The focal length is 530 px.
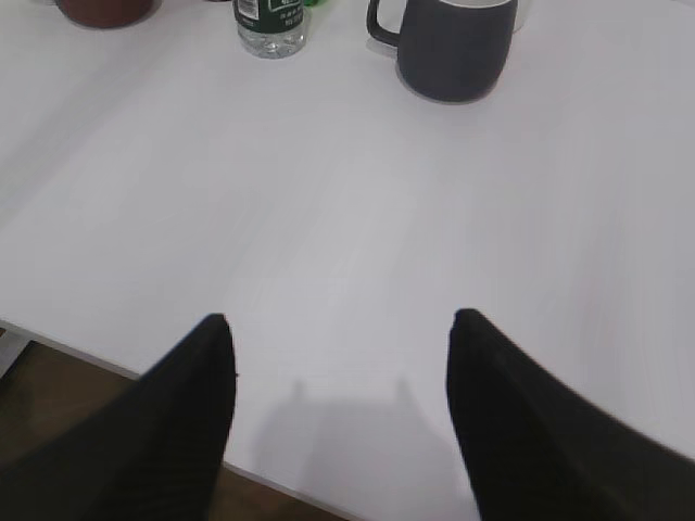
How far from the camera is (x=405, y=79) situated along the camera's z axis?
434 millimetres

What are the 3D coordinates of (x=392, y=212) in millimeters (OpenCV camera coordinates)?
(29, -19, 358)

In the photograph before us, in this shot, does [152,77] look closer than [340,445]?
No

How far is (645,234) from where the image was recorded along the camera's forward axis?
0.354 meters

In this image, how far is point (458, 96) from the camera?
0.419m

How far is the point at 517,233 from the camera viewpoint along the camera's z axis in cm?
35.1

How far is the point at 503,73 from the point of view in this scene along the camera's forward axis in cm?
45.0

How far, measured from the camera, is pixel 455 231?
350 millimetres

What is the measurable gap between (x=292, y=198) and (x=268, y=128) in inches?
2.79

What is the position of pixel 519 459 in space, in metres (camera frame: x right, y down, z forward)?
(0.026, 0.034, 0.083)

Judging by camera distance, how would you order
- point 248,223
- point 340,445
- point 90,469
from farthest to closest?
point 248,223, point 340,445, point 90,469

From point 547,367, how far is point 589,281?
0.068m

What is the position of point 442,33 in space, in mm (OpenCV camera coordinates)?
(66, -147, 380)

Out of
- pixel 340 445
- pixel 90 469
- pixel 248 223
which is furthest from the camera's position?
pixel 248 223

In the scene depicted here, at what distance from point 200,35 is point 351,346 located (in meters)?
0.320

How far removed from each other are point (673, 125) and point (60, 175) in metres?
0.454

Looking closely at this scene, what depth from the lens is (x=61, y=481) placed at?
0.064 m

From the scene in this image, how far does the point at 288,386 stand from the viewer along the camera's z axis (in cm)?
28.6

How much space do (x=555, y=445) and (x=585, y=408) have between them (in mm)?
11

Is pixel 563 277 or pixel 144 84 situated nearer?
pixel 563 277

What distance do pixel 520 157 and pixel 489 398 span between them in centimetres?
32.4

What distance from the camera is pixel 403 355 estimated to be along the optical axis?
29.8cm

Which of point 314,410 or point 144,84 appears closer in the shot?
point 314,410
